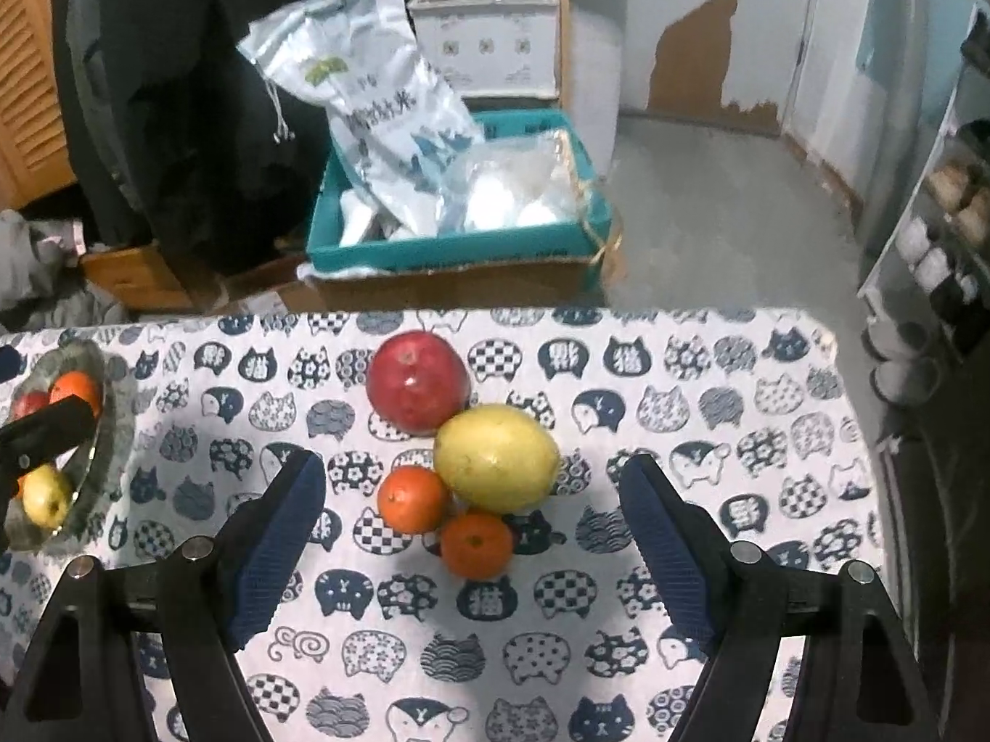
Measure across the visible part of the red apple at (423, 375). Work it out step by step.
Physical span ~ 6.8 cm
Edge pixels: (377, 414), (454, 350)
Span in the image = sqrt((454 - 377)**2 + (414 - 350)**2) = 100 px
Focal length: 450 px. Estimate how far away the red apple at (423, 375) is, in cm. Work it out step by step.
Depth = focal length * physical span / span in the image = 450 * 6.8 / 100 = 30.6 cm
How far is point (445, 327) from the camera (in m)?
0.363
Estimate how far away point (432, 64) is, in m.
0.597
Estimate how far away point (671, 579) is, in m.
0.078
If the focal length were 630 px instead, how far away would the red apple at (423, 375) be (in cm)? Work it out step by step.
Depth = focal length * physical span / span in the image = 630 * 6.8 / 100 = 42.8 cm
